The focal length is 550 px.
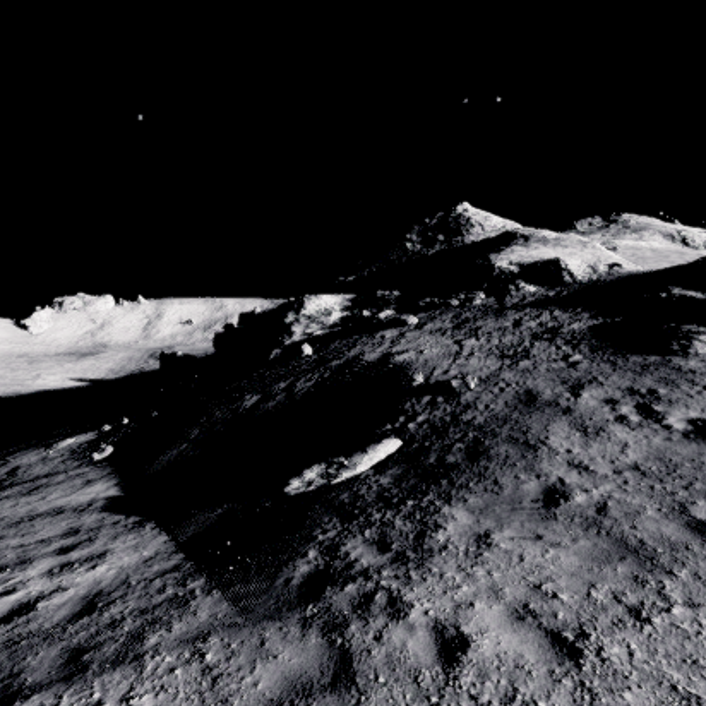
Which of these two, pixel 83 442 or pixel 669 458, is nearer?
pixel 669 458

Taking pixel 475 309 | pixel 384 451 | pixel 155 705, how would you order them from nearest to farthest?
pixel 155 705, pixel 384 451, pixel 475 309

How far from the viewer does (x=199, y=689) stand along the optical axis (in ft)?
17.5

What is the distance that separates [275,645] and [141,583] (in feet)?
10.3

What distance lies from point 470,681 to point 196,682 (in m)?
2.63

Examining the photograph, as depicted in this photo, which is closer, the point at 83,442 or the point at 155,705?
the point at 155,705

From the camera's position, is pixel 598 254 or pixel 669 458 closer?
pixel 669 458

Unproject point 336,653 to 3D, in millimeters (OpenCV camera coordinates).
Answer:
(-202, 3064, 5730)

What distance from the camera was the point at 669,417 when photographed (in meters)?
12.2

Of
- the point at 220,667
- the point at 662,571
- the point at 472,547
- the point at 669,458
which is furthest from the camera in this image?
the point at 669,458

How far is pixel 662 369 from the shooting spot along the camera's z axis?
15563 mm

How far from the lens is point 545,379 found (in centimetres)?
1580

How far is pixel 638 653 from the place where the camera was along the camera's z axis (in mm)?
5601

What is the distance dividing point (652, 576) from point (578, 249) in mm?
30755

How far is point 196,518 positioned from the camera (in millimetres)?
10943

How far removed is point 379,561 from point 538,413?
22.8ft

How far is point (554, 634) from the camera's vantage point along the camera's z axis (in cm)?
592

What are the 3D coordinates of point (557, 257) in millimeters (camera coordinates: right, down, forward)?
(10908, -5206, 31191)

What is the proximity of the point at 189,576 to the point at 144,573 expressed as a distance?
92 cm

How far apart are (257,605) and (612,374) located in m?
12.2

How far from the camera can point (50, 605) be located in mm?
7469

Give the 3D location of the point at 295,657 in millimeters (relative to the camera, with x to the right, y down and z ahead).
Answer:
(-621, 3108, 5697)

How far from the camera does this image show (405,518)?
8998 millimetres
